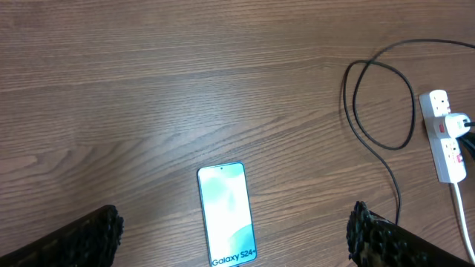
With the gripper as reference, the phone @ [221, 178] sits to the left.
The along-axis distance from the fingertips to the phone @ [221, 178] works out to twenty-four centimetres.
